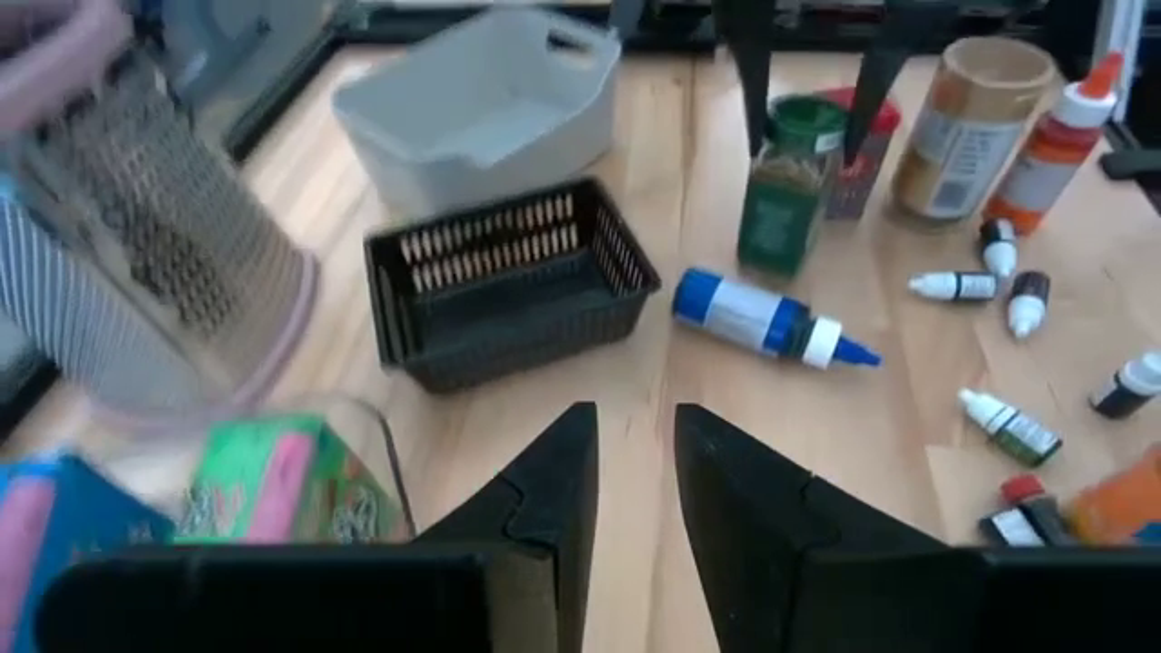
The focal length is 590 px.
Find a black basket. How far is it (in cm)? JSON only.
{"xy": [514, 282], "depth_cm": 40.6}
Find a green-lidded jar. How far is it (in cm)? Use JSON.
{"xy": [795, 165], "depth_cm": 32.2}
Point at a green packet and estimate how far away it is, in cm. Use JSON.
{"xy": [283, 488], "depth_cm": 18.4}
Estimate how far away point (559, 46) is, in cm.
51.3
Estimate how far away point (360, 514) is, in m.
0.225
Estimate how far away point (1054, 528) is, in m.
0.264
